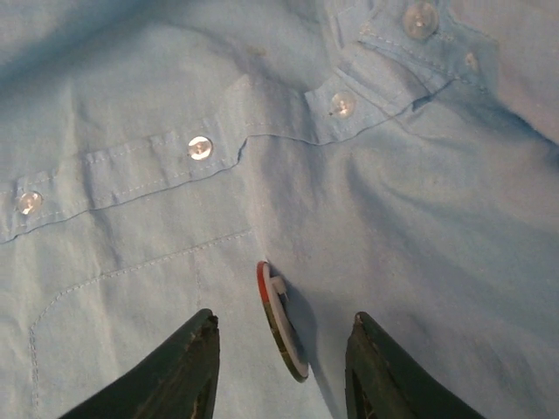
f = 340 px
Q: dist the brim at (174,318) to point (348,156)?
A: no brim in view
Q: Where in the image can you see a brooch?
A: (281,321)
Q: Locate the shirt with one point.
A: (131,87)
